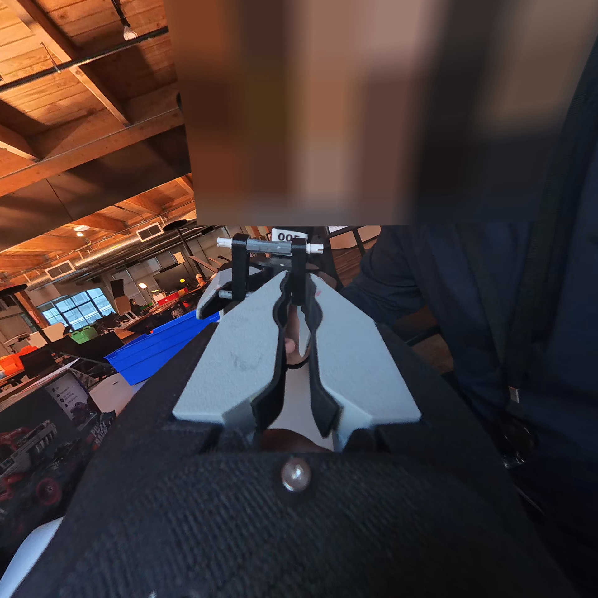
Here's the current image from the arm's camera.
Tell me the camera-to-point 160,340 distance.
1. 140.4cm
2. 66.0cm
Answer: 2. 66.0cm
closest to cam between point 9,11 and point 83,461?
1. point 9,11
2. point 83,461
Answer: 2. point 83,461
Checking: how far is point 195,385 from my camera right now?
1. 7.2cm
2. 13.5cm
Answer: 1. 7.2cm
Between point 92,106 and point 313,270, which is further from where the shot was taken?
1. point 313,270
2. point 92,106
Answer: 2. point 92,106
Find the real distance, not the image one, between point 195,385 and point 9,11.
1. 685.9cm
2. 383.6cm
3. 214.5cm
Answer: 2. 383.6cm
